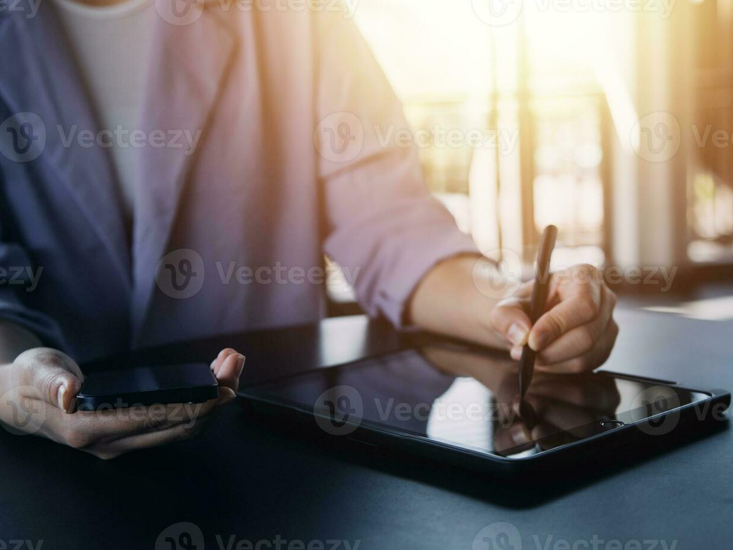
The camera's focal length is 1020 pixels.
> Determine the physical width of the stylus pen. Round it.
1 centimetre.
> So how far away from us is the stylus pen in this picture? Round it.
70 centimetres.
